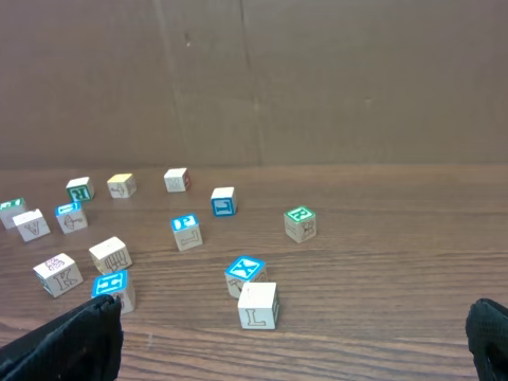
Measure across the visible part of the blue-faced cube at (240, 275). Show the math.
Actual size ≈ 4.1 cm
Endpoints: (226, 285), (262, 262)
Apparent size = √((262 - 226)² + (285 - 262)²) = 43 px
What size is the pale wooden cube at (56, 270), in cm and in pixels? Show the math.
Actual size ≈ 3.8 cm
Endpoints: (50, 259), (67, 290)
Apparent size = √((67 - 50)² + (290 - 259)²) = 35 px
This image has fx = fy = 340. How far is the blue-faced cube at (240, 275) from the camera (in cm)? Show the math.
Depth = focal length · actual size / apparent size = 340 · 4.1 / 43 = 32.4 cm
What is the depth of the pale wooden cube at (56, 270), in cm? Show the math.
Depth = focal length · actual size / apparent size = 340 · 3.8 / 35 = 36.9 cm
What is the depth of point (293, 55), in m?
0.554
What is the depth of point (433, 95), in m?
0.555
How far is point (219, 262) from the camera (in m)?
0.396
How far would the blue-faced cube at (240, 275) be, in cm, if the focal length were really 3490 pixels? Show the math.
Depth = focal length · actual size / apparent size = 3490 · 4.1 / 43 = 332.8 cm
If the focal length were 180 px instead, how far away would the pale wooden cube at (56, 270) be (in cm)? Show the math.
Depth = focal length · actual size / apparent size = 180 · 3.8 / 35 = 19.5 cm
